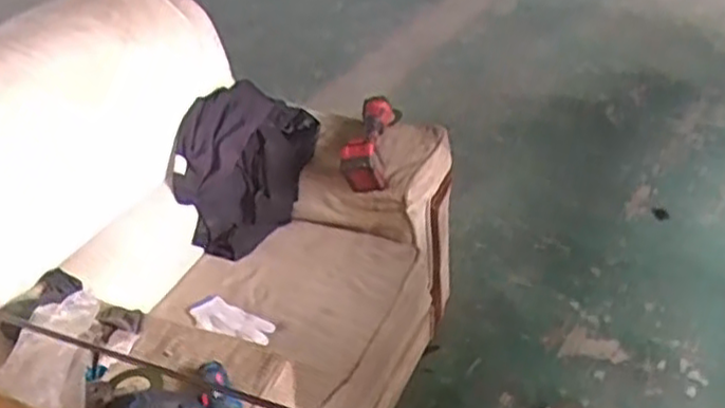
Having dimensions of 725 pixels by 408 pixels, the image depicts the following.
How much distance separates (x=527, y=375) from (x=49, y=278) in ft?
3.822

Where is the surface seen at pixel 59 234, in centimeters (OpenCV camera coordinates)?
(-63.1, 6.3, 153.6)

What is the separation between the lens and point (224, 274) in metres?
1.721

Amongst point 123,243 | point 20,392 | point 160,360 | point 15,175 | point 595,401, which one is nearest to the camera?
point 20,392

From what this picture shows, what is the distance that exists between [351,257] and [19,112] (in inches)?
29.86

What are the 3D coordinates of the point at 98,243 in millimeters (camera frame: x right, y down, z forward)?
(-574, 86, 1604)

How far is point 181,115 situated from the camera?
1826 millimetres

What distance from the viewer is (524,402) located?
6.004 ft

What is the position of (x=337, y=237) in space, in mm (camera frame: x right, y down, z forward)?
(-59, 79, 1752)

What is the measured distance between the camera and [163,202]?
1710mm

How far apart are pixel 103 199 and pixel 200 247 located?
25.5 centimetres

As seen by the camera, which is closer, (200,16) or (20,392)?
(20,392)

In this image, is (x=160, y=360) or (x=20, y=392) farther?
(x=160, y=360)

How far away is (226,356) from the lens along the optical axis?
126.5 centimetres

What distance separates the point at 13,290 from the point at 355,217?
76.0cm

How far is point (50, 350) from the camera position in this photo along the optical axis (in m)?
1.206

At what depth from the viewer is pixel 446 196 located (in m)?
1.968

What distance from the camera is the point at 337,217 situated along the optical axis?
5.892 feet

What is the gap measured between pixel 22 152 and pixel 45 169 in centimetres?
6.1

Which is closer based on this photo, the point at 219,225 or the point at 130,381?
the point at 130,381

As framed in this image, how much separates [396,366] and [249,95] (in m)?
0.784

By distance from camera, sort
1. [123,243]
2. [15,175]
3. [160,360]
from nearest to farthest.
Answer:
1. [160,360]
2. [15,175]
3. [123,243]

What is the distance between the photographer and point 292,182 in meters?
1.850
